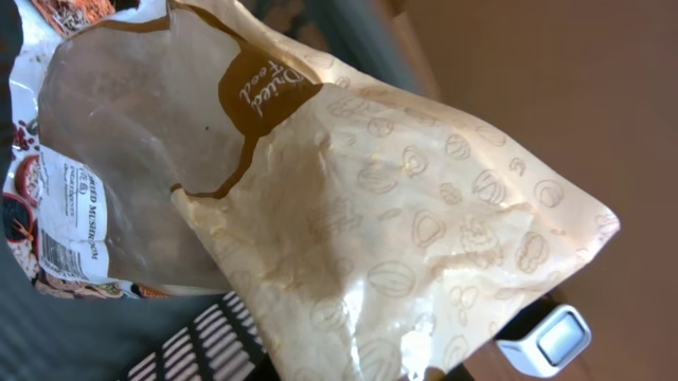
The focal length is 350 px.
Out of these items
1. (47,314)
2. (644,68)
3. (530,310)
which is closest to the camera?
(47,314)

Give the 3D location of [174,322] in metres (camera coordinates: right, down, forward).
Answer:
(-0.178, 0.140, 0.367)

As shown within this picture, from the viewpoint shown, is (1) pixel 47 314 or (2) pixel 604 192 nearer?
(1) pixel 47 314

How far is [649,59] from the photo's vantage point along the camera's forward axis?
0.383 metres

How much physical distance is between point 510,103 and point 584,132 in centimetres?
11.6

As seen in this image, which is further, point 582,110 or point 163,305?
point 582,110

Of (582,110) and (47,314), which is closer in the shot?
(47,314)

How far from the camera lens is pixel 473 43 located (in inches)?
21.67

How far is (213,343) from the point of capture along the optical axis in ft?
0.969

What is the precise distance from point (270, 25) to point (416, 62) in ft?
0.851

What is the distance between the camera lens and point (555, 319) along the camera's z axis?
55.7 cm

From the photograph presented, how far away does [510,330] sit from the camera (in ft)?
1.956

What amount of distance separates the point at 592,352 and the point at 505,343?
0.232 metres

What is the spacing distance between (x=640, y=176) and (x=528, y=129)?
0.158m

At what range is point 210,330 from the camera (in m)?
0.319

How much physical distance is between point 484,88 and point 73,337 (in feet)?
2.099

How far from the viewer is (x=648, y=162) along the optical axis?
43.2 cm

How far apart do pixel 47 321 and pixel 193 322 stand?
0.132 metres

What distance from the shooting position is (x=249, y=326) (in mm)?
289

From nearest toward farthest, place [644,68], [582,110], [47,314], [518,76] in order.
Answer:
1. [47,314]
2. [644,68]
3. [582,110]
4. [518,76]

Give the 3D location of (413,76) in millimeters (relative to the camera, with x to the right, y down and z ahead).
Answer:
(126, -197, 589)

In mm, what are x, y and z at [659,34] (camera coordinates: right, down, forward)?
(342, -169, 367)

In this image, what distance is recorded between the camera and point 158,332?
1.180 ft
